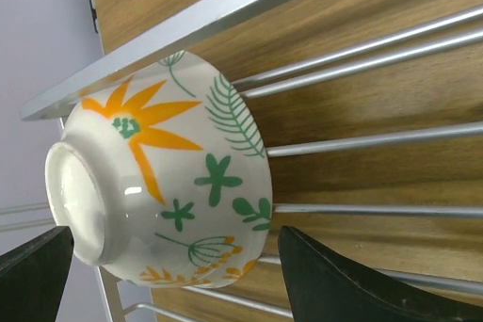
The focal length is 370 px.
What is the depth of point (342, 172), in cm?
17.0
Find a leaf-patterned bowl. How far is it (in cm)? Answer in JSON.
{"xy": [169, 173], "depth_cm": 13.1}
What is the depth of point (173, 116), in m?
0.134
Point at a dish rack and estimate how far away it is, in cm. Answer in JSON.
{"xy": [378, 141], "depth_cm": 15.2}
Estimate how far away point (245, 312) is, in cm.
24.1
